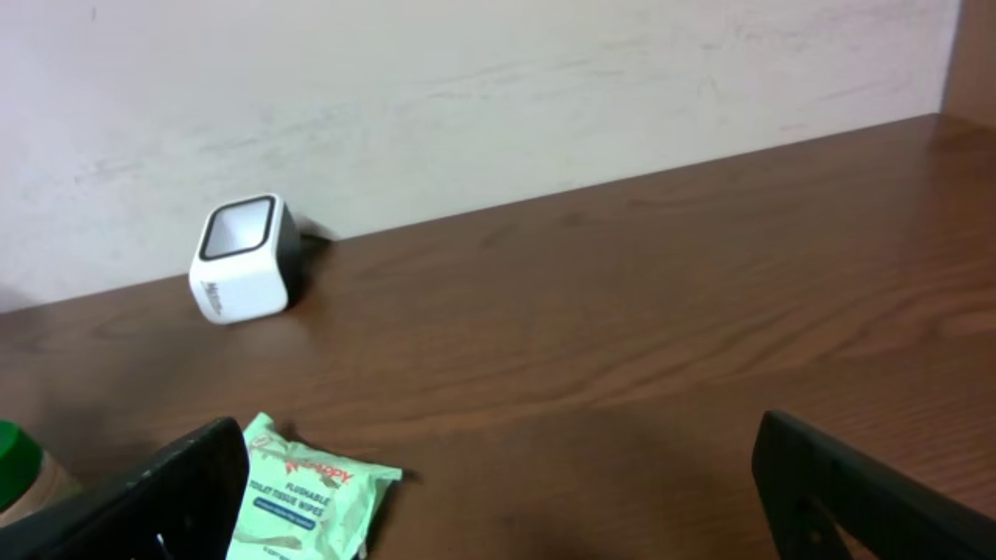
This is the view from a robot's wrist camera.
How close are the fingertips to the green lid at (25, 472), distance-wise?

319 millimetres

